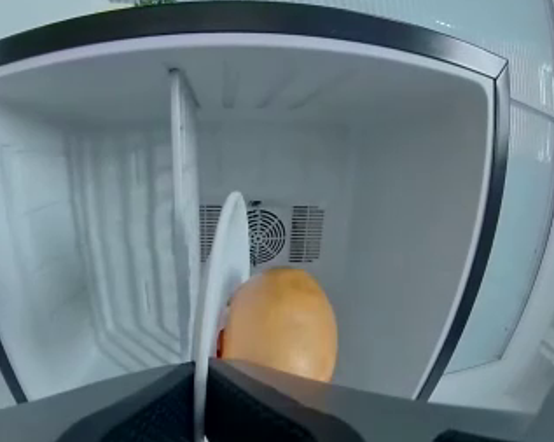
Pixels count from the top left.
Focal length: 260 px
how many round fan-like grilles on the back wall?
one

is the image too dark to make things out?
no, it's well lit

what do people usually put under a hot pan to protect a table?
a trivet

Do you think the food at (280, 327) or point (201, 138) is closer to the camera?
food at (280, 327)

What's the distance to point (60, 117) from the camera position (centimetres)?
21.1

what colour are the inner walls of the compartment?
white or pale grey

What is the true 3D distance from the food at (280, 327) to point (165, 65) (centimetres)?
16.9

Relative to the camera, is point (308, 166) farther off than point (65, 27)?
Yes.

